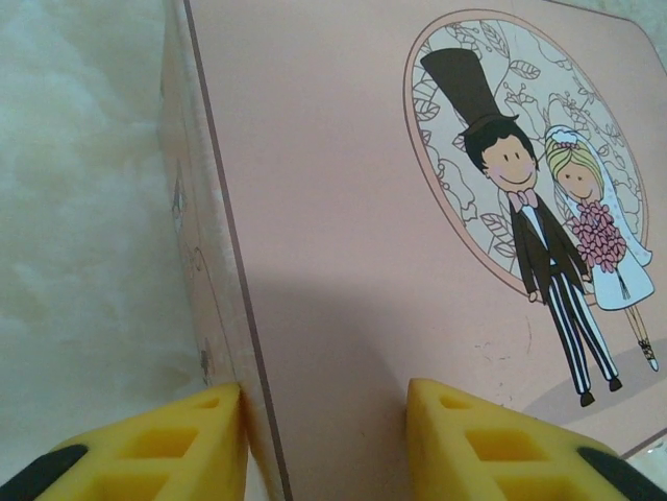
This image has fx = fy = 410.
Q: Measure how much further back point column 330, row 162 is relative to point column 199, row 416.
A. 7.2 cm B. 3.4 cm
A: B
Q: What's the camera depth reading for point column 562, row 82?
A. 16.7 cm B. 29.9 cm
A: A
Q: Check: point column 102, row 175 nearer than 8 cm to camera?
A. No B. Yes
A: A
Q: does point column 542, row 122 sit closer to the lens than point column 228, row 84 does
A. No B. Yes
A: A
Q: Guess how far point column 524, row 332 is from the lens.
A. 21.6 cm B. 11.8 cm
A: B
Q: What's the 3D distance point column 102, row 175 to point column 542, row 122?
A. 17.4 cm B. 29.8 cm
A: A
